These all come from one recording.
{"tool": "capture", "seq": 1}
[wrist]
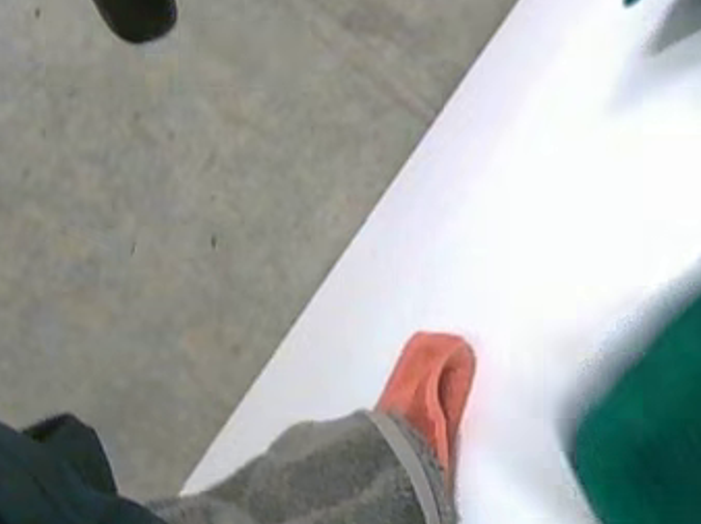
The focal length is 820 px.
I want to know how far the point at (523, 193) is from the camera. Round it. 49 cm
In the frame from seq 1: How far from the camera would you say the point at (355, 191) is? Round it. 74 cm
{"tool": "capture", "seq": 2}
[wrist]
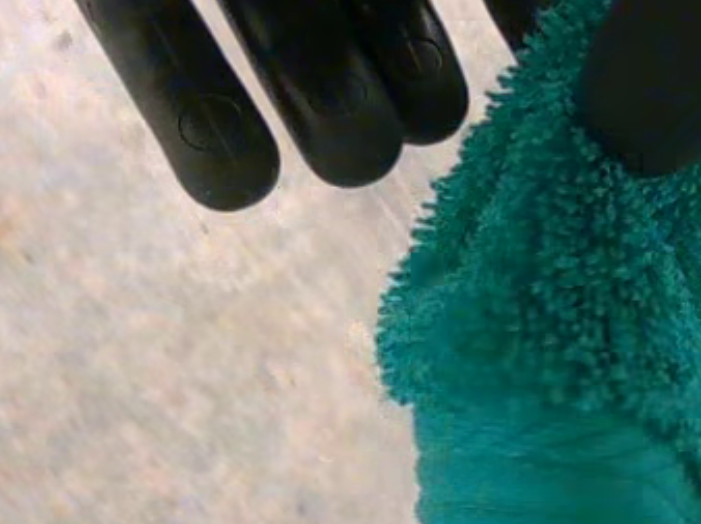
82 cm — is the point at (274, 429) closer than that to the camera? Yes
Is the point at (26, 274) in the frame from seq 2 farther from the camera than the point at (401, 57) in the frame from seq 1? No
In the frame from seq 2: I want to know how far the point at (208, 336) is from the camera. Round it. 64 cm
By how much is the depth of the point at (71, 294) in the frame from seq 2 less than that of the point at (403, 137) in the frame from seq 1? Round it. 13 cm
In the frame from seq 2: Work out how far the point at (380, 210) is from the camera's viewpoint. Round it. 66 cm
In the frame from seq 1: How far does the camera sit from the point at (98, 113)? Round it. 68 cm
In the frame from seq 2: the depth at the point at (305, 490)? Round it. 66 cm
